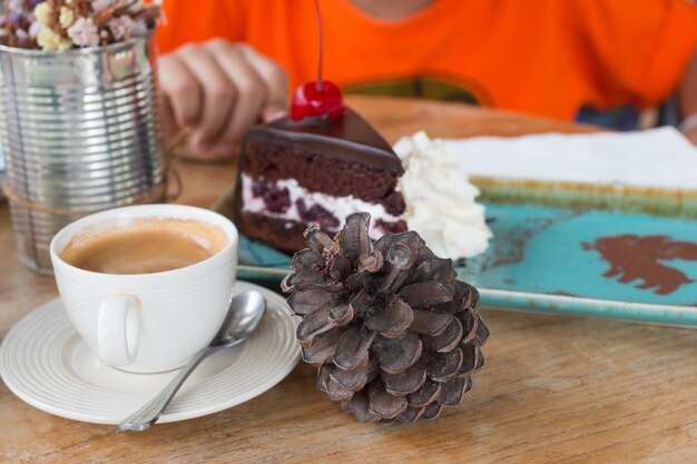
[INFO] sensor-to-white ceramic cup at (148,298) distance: 54.0 cm.
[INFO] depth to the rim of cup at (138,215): 61.3 cm.
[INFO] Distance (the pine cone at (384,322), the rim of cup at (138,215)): 15.6 cm.
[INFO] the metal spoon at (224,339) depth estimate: 58.6 cm.
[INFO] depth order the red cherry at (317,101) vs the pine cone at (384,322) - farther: The red cherry.
